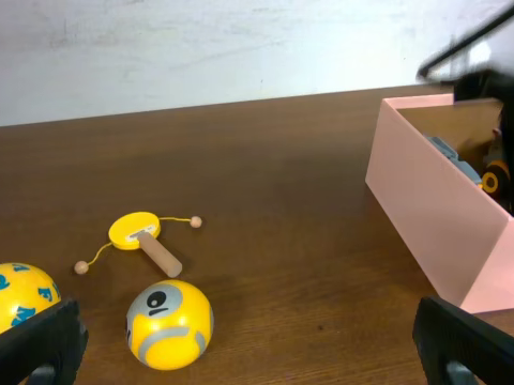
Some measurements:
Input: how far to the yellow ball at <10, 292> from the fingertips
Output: ~0.20 m.
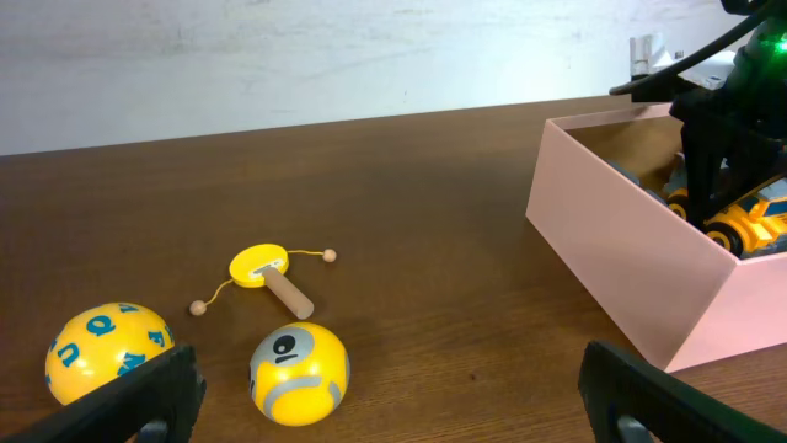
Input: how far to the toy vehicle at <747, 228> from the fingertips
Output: ~0.31 m.
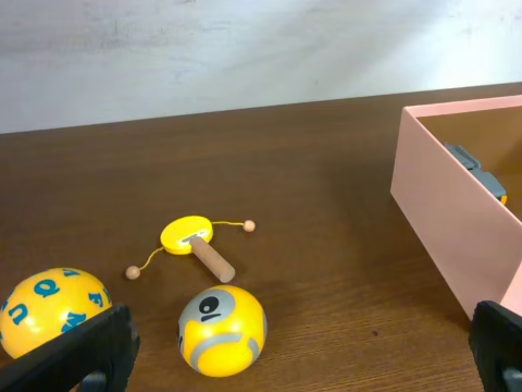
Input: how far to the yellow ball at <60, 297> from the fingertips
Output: ~0.20 m.
